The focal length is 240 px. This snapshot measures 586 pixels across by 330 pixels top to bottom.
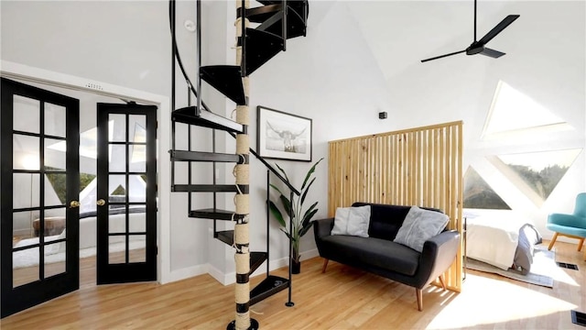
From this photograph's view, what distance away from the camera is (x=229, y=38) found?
2660mm

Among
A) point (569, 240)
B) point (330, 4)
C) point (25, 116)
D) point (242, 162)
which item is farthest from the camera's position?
point (569, 240)

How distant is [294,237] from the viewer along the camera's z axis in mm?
2990

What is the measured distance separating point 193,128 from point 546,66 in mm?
5273

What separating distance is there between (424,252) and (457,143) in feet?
3.96

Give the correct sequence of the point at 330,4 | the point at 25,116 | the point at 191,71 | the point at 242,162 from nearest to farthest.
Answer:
the point at 242,162, the point at 25,116, the point at 191,71, the point at 330,4

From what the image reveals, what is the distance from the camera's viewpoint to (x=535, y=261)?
11.1ft

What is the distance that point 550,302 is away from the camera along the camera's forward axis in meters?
2.26

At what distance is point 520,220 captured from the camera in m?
3.56

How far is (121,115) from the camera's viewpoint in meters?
2.65

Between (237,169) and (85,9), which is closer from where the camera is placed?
(237,169)

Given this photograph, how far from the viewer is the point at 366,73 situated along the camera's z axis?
15.1 ft

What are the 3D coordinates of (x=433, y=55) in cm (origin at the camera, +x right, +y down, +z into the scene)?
(258, -201, 439)

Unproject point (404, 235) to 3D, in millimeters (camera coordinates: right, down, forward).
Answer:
(1201, 756, 2580)

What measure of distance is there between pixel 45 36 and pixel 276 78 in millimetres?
2222

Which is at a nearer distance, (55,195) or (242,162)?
(242,162)

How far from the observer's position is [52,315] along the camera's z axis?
6.59 ft

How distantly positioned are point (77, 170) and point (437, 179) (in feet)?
12.7

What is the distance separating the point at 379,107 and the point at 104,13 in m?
4.43

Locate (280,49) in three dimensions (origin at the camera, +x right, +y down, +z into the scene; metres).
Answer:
(-0.09, -0.80, 1.66)

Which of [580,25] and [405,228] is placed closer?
[405,228]

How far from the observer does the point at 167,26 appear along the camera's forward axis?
2.63m

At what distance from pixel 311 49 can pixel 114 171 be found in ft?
10.0
